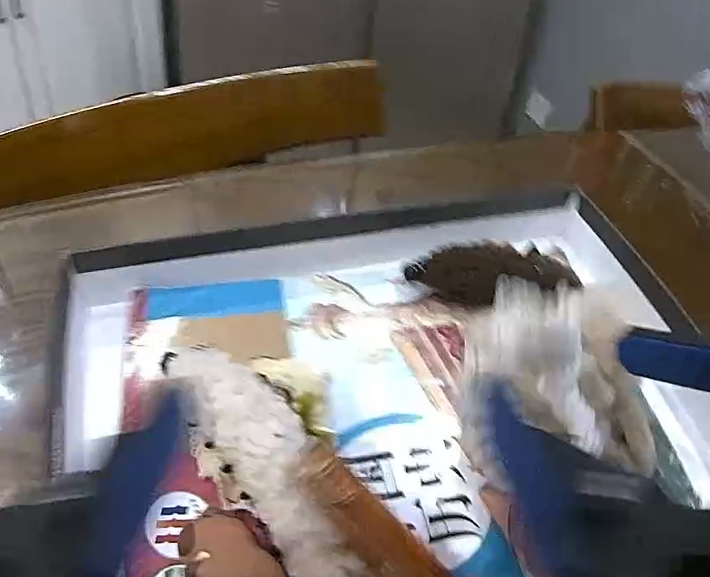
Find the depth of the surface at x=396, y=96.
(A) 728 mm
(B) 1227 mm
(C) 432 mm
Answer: B
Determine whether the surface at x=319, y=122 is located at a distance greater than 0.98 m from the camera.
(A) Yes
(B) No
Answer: B
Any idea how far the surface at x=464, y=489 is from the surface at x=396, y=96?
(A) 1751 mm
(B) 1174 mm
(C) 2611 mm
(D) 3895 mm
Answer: B
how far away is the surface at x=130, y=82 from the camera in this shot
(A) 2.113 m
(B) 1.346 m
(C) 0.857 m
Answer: B
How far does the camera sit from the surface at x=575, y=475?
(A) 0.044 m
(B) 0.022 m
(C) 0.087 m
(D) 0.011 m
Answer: C
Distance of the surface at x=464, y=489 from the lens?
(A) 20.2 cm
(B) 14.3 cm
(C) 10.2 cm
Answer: A
